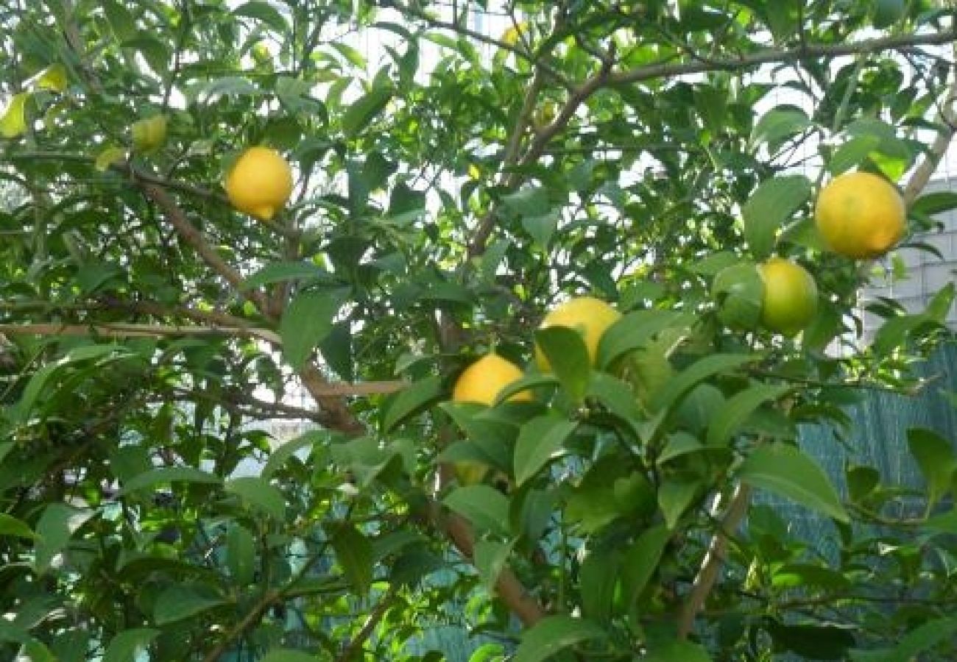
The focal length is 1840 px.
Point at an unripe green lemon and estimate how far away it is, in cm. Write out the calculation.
Location: (787, 296)
Edges: (780, 257), (793, 335)
Apparent size = √((793 − 780)² + (335 − 257)²) = 79 px
True size ≈ 6.0 cm
Distance = focal length × true size / apparent size = 1840 × 6.0 / 79 = 139.7 cm
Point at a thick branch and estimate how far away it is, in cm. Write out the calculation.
Location: (714, 560)
Edges: (679, 636), (746, 485)
Apparent size = √((746 − 679)² + (636 − 485)²) = 165 px
True size ≈ 15.2 cm
Distance = focal length × true size / apparent size = 1840 × 15.2 / 165 = 169.5 cm
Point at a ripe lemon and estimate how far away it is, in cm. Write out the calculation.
Location: (860, 215)
Edges: (817, 200), (902, 229)
Apparent size = √((902 − 817)² + (229 − 200)²) = 90 px
True size ≈ 7.3 cm
Distance = focal length × true size / apparent size = 1840 × 7.3 / 90 = 149.2 cm
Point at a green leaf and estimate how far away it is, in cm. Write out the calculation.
Location: (791, 478)
Edges: (749, 455), (846, 511)
Apparent size = √((846 − 749)² + (511 − 455)²) = 112 px
True size ≈ 7.3 cm
Distance = focal length × true size / apparent size = 1840 × 7.3 / 112 = 119.9 cm
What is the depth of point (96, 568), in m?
1.66
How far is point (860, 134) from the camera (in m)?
1.43
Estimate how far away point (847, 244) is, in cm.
148.9
